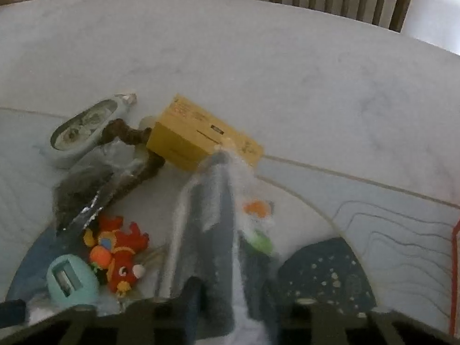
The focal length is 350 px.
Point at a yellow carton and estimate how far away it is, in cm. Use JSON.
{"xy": [195, 134], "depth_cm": 21.4}
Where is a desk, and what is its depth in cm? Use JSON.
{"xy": [289, 73], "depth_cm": 33.1}
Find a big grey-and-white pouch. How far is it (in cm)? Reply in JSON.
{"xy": [216, 242], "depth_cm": 13.5}
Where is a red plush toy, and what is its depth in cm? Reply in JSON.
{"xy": [118, 253], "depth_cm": 20.4}
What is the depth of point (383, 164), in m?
0.26
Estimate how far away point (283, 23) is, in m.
0.40
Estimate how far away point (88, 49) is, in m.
0.37
